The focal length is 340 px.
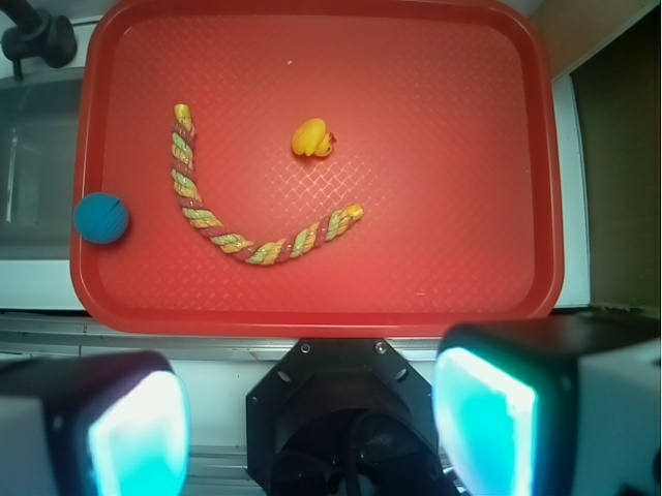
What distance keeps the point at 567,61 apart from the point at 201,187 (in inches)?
13.27

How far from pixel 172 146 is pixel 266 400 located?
22.1 centimetres

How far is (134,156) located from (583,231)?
0.399 metres

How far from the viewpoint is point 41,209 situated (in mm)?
290

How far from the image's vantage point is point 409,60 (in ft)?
0.958

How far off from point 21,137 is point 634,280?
0.553 metres

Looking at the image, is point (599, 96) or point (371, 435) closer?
point (371, 435)

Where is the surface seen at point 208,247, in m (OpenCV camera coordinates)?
(-0.087, -0.005, 0.280)

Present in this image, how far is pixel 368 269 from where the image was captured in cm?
28.0

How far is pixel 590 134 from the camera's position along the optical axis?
28.6cm

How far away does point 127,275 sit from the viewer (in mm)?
278

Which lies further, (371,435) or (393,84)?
(393,84)

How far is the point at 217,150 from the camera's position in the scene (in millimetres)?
285

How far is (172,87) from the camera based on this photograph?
0.288 m

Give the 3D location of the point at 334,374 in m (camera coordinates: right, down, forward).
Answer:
(0.015, 0.092, 0.258)

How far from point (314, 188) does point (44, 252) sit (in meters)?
0.243

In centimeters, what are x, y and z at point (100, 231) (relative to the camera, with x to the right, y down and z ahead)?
(-16.2, -1.6, 25.3)

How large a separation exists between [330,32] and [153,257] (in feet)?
0.812

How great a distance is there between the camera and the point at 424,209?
11.19 inches

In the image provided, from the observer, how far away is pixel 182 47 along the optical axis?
290mm

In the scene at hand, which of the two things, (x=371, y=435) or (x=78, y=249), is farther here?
(x=78, y=249)
